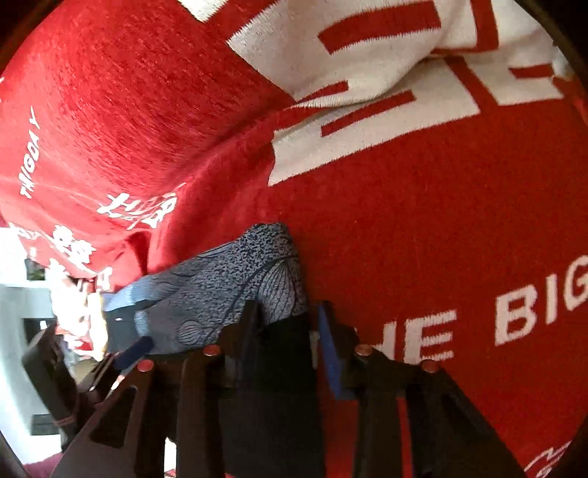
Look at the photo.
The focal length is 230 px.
Guess how far the spot at <258, 133> is from the lens. -> Its depth is about 15.9 cm.
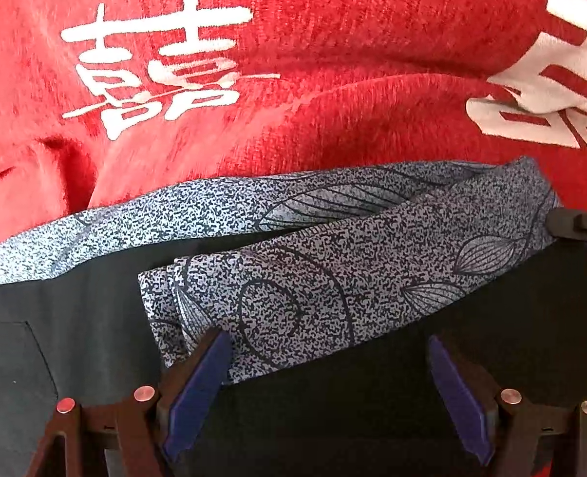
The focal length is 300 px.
Guess how far the spot at <139, 404> is from the lens. -> Its depth is about 6.7 cm.
